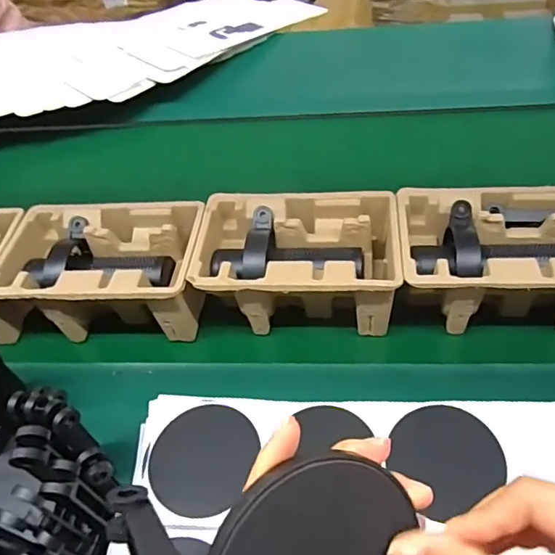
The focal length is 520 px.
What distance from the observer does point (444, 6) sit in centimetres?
190.2

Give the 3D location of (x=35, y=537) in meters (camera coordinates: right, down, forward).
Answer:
(-0.160, 0.172, 0.356)

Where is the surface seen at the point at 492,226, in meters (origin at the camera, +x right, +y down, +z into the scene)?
(0.240, -0.057, 0.564)

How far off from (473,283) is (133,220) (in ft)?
1.334

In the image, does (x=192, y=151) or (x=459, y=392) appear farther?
(x=192, y=151)

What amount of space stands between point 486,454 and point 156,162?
0.798m

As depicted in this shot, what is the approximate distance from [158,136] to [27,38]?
334 mm

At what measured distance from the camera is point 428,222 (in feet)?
1.964

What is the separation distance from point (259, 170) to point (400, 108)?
0.293 metres

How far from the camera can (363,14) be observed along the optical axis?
1.730 m

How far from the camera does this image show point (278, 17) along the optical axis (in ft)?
3.821

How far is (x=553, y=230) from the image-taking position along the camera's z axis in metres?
0.553

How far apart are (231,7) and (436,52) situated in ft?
1.627

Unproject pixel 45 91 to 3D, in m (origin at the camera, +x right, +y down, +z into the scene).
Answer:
(-0.403, -0.325, 0.913)

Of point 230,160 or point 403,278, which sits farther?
point 230,160

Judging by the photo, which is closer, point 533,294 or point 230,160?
point 533,294

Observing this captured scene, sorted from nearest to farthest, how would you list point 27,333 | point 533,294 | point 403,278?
point 403,278 < point 533,294 < point 27,333

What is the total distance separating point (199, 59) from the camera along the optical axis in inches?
39.46

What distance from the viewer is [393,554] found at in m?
0.227

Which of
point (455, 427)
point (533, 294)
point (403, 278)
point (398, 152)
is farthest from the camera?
point (398, 152)

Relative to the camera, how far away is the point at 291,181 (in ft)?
3.384

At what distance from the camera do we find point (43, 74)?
3.030ft

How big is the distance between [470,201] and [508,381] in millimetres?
200
